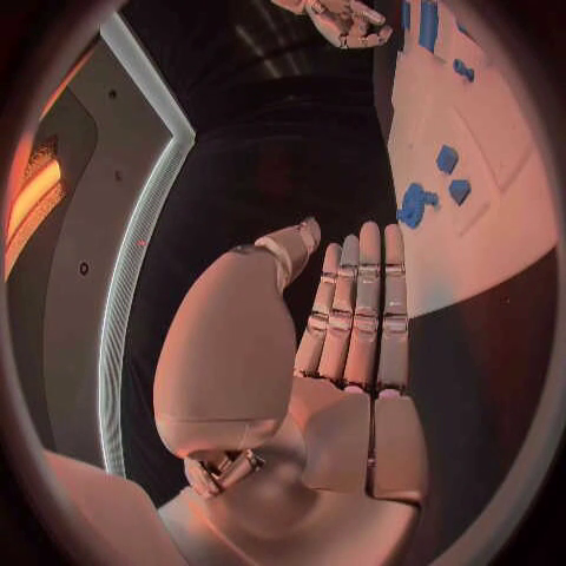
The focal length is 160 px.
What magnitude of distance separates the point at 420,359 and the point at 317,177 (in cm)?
87.0

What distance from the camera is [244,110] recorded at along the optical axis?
46.13 inches

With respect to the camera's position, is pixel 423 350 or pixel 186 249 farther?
pixel 186 249

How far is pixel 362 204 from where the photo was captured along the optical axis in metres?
0.72

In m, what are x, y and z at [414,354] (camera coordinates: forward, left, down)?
(0.188, -0.201, 0.089)

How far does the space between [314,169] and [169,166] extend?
4.868 ft

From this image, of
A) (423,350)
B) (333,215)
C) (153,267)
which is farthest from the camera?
(153,267)

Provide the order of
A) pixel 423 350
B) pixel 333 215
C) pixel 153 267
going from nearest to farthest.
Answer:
pixel 423 350, pixel 333 215, pixel 153 267

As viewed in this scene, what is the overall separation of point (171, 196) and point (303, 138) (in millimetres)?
1283

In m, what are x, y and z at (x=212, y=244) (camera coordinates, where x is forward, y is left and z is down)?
(0.928, 0.445, -0.188)

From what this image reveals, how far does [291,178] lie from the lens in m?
0.88

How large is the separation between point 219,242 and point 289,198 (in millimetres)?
461

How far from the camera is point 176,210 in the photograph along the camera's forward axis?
1.16m

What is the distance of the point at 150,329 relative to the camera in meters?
0.96

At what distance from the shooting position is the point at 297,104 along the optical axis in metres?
1.04

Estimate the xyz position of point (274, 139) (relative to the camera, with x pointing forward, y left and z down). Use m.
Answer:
(1.003, 0.075, -0.842)

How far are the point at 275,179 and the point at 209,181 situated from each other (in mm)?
594

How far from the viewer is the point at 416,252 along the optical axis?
8.31 inches

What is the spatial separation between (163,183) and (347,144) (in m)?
1.68

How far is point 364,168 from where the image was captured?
0.76 m

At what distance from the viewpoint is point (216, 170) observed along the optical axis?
1.10 m

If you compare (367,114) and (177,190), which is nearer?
(367,114)

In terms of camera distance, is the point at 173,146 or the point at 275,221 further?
the point at 173,146
